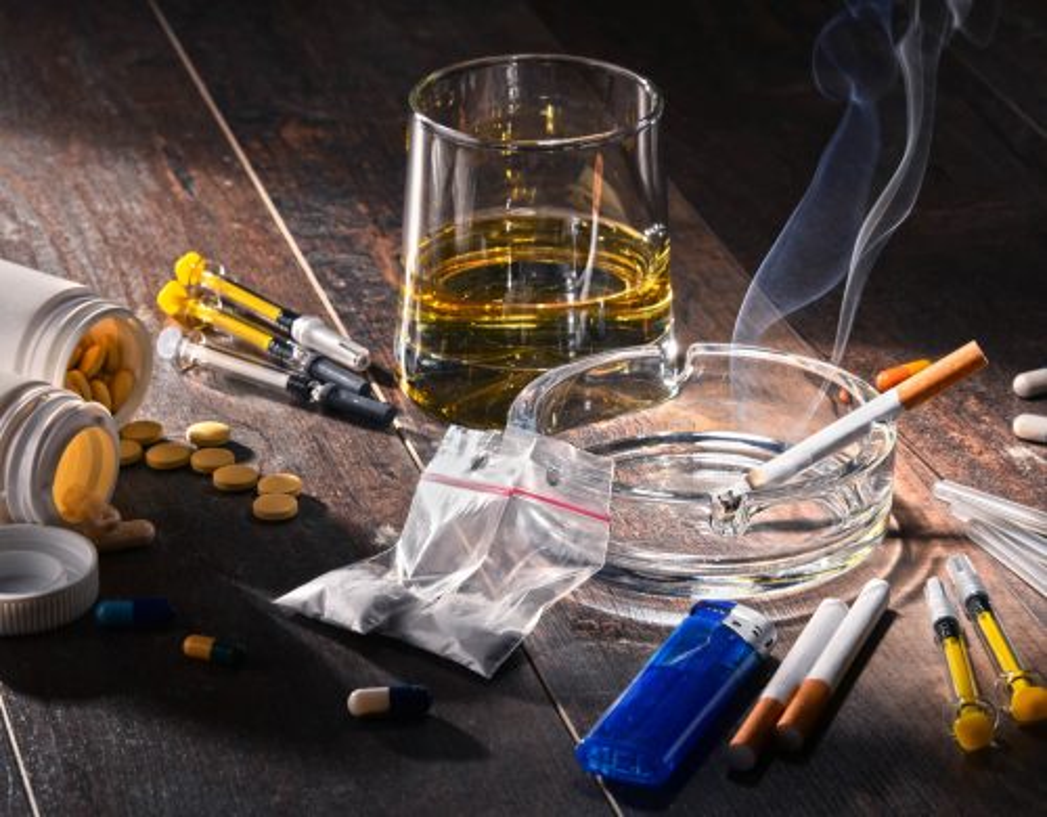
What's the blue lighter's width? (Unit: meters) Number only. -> 0.02
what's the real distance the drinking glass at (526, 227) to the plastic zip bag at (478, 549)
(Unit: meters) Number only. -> 0.12
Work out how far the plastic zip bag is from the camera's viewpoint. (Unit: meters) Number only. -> 0.80
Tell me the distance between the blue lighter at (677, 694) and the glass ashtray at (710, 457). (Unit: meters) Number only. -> 0.13
